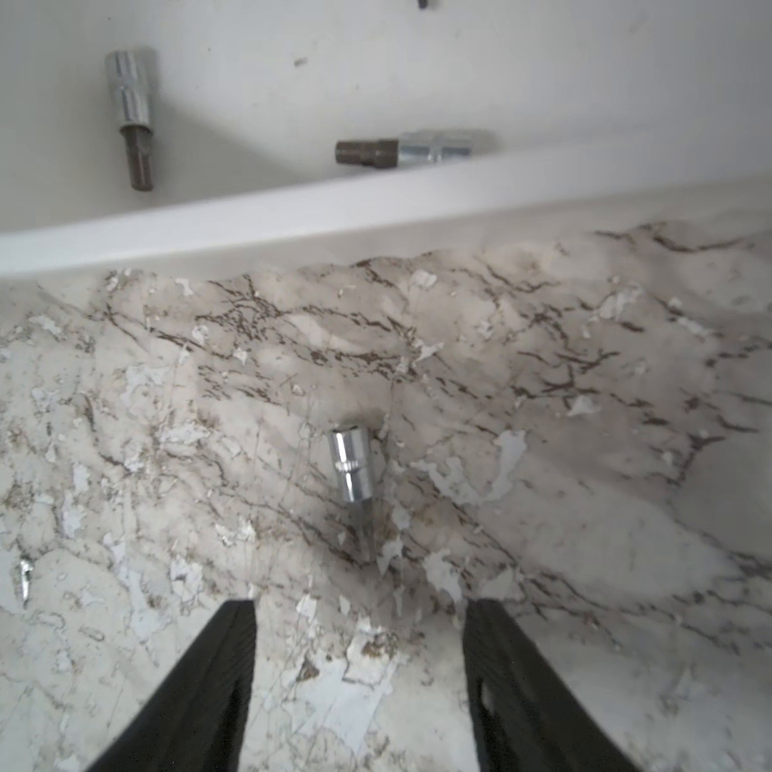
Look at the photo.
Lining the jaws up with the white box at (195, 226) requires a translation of 2.0 cm to the left and 8.0 cm up.
